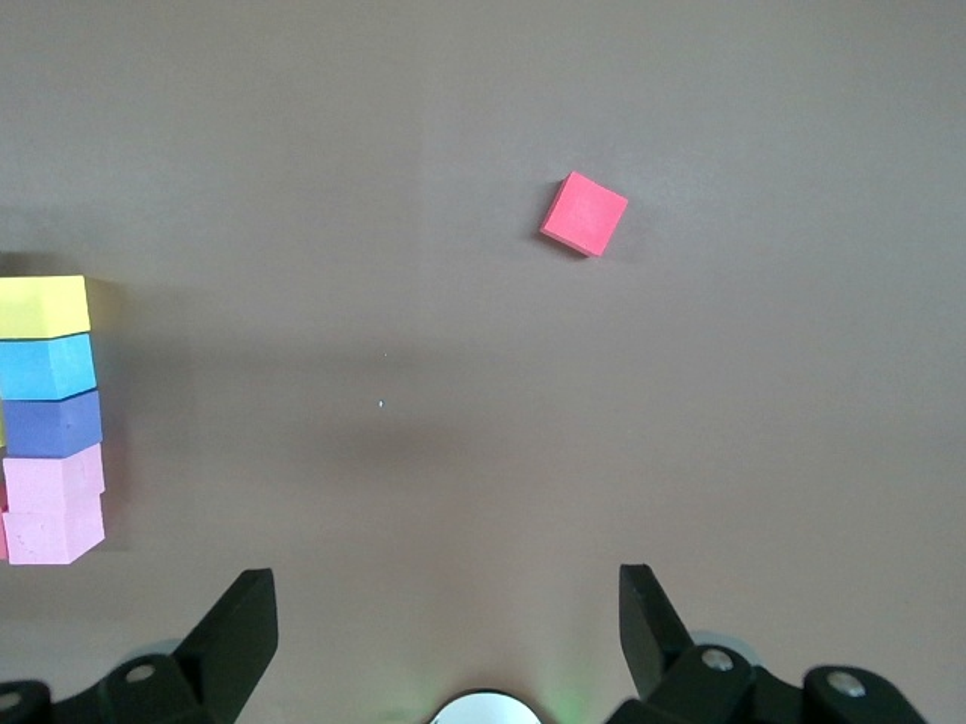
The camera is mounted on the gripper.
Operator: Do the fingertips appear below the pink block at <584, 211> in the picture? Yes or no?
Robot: yes
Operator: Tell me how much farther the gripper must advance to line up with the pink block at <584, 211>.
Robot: 0.407m
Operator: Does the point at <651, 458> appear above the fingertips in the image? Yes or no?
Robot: yes
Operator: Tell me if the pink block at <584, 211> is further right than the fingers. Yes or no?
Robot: yes
